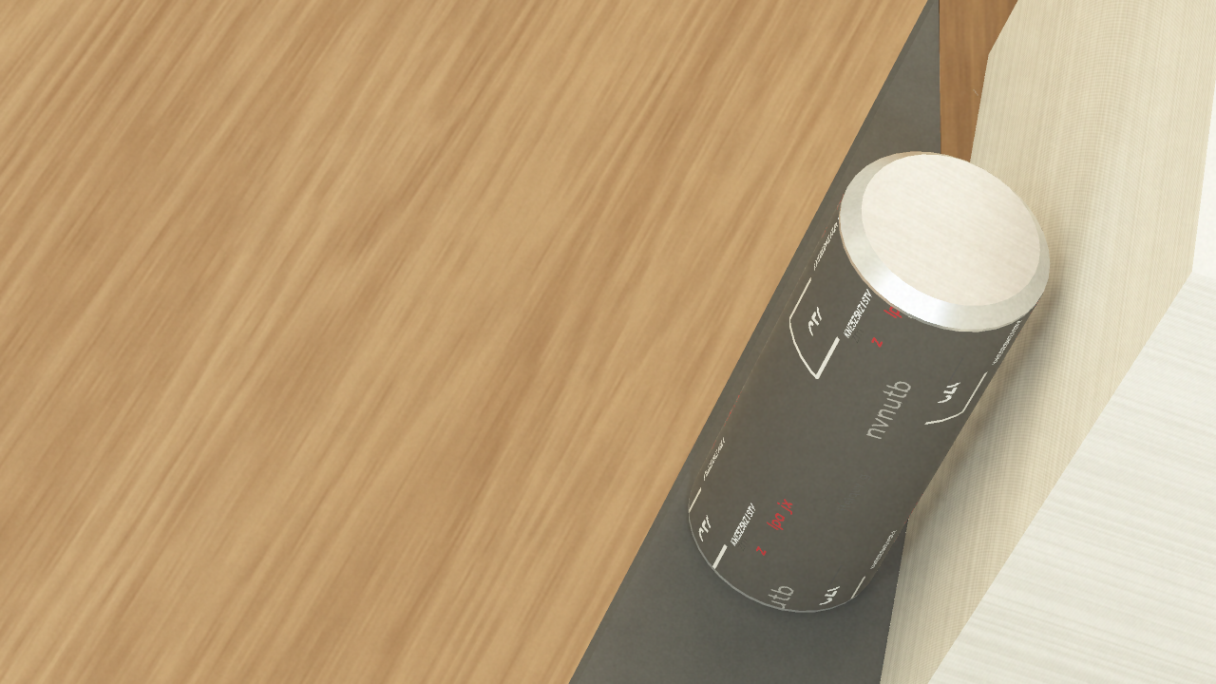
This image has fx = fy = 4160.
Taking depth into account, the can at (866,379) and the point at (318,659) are 1.06 m apart.
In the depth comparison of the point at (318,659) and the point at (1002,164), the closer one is the point at (1002,164).
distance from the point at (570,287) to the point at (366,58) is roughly 0.18 m
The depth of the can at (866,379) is 1.00 m.
